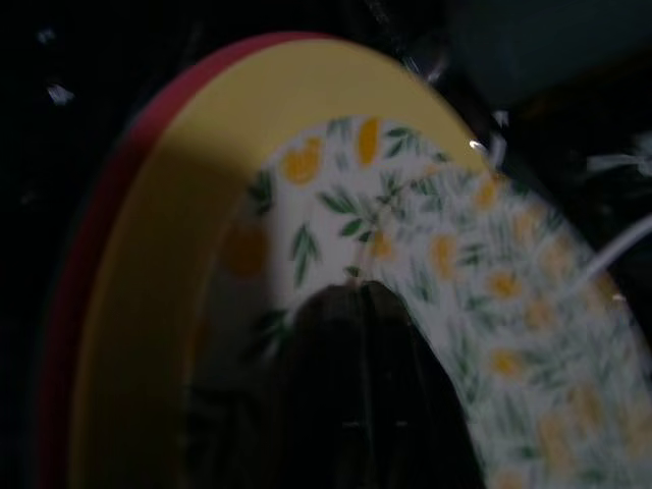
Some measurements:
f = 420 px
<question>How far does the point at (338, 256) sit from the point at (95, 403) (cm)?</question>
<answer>7 cm</answer>
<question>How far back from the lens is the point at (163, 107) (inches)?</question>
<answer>3 in</answer>
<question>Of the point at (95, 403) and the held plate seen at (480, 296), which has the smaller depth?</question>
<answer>the point at (95, 403)</answer>
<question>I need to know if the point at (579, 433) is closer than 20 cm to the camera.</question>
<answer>yes</answer>
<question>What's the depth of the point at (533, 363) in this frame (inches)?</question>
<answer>6 in</answer>
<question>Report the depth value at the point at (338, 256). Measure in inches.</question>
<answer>5 in</answer>
